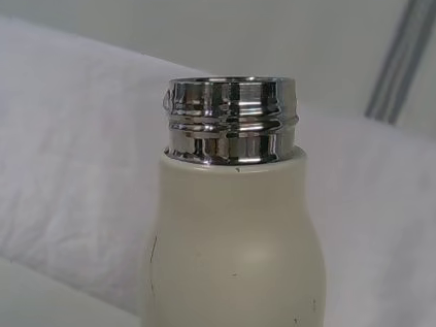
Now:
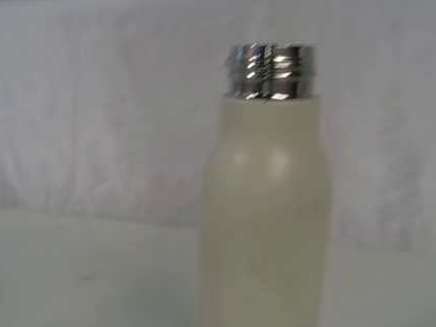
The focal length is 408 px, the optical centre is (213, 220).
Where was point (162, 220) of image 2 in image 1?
[128, 295]
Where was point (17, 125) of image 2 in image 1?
out of view
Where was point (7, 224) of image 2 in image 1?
out of view
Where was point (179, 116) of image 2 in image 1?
hidden
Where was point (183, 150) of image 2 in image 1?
hidden
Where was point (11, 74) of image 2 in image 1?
[10, 98]
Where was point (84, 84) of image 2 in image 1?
[85, 132]
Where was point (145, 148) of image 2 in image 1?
[132, 216]
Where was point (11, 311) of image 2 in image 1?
out of view
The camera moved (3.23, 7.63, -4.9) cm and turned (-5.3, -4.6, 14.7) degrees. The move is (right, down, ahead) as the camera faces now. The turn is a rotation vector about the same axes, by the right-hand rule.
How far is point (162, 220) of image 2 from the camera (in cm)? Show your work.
Same point in image 1: (128, 295)
Lens distortion: small
Without the rotation = (128, 295) rotated by (5.3, 4.6, -14.7) degrees = (179, 271)
Disparity in y = 271 - 220 = 51 px
Pixels from centre = 271 - 220 = 51 px
Depth = (focal length * move down - pixels from centre * move ahead) / disparity = (408 * 7.63 - 51 * (-4.9)) / 51 = (3113.04 - (-249.9)) / 51 = 3362.94 / 51 = 65.9 cm
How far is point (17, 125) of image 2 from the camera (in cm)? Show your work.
Same point in image 1: out of view, so can't triangulate
Depth ~ 66.8 cm
